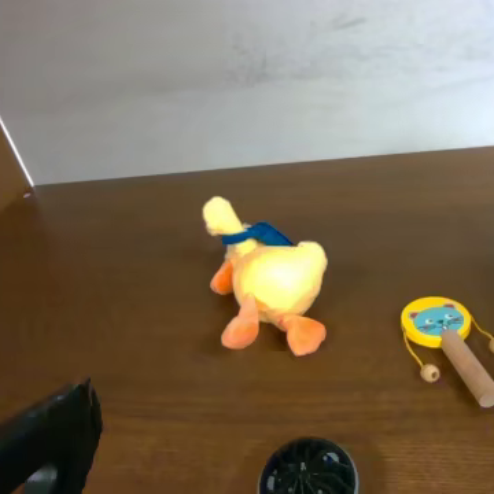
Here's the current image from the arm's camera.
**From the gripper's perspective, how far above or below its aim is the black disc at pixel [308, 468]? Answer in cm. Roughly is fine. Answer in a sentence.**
In the wrist view, the vertical jog that puts the tool tip in line with the black disc at pixel [308, 468] is 14 centimetres down.

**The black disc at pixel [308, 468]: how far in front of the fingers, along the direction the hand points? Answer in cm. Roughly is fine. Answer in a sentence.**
The forward offset of the black disc at pixel [308, 468] from the gripper's fingertips along the approach axis is 9 centimetres.

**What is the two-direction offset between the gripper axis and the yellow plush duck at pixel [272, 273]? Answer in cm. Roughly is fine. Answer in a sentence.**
In the gripper's frame, pointing the fingers straight at the yellow plush duck at pixel [272, 273] calls for a shift of 3 centimetres to the left and 9 centimetres down.

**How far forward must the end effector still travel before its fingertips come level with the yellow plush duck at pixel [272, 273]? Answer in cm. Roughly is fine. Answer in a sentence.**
The approach depth from the fingertips to the yellow plush duck at pixel [272, 273] is about 22 centimetres.

